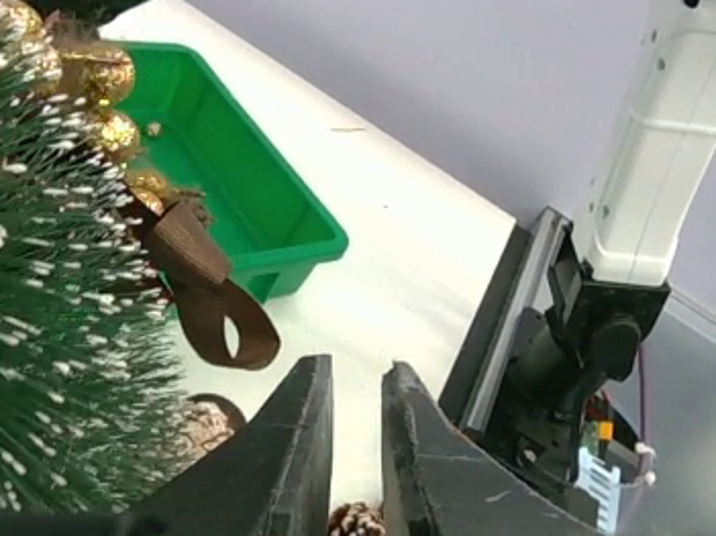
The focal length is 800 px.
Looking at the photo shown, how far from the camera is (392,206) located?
76.0cm

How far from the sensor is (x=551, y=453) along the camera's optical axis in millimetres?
587

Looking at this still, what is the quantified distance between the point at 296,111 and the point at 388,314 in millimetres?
273

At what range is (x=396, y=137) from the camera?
91.9 centimetres

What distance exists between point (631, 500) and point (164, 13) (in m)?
0.641

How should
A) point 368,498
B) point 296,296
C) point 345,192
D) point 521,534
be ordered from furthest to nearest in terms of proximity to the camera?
point 345,192, point 296,296, point 368,498, point 521,534

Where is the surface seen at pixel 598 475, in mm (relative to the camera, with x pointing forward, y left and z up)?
(611, -185, -160)

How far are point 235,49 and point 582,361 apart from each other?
49.2 cm

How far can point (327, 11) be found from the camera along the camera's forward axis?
0.871 metres

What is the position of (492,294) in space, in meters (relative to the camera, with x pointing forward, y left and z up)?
(0.733, -0.123, -0.024)

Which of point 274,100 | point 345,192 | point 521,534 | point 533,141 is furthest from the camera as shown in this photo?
point 533,141

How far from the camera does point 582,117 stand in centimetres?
83.8

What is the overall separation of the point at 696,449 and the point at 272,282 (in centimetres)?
41.5

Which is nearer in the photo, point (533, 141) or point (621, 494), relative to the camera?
point (621, 494)

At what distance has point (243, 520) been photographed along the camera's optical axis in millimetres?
74

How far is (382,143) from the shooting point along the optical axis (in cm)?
84.1

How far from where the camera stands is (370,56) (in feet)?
2.889

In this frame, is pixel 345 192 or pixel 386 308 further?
pixel 345 192

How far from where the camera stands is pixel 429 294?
2.256ft

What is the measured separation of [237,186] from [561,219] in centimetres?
41.4

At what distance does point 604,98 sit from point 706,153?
366 millimetres

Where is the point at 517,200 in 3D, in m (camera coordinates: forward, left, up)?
(0.912, -0.181, 0.076)

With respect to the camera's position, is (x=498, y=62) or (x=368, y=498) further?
(x=498, y=62)
